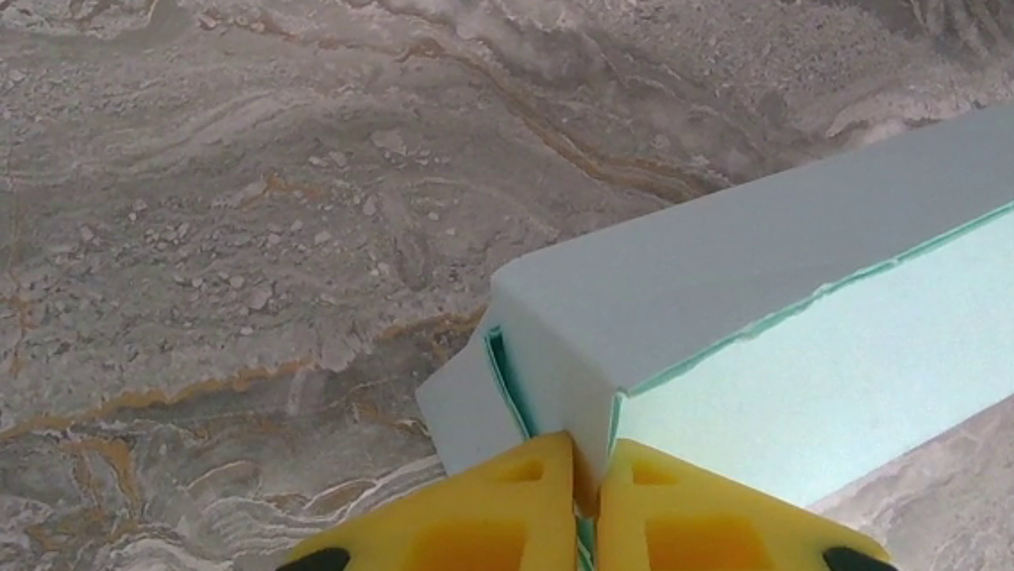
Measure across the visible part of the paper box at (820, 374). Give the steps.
True size ≈ 5.0 cm
Endpoints: (759, 181), (854, 480)
Size in the image = √((854 - 759)² + (480 - 181)²) = 314 px
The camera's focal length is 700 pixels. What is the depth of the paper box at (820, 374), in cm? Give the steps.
Depth = focal length · true size / size in the image = 700 · 5.0 / 314 = 11.1 cm
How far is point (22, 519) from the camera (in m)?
0.16
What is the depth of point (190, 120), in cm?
19.4
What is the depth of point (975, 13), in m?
0.31
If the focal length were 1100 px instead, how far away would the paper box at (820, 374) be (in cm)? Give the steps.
Depth = focal length · true size / size in the image = 1100 · 5.0 / 314 = 17.5 cm
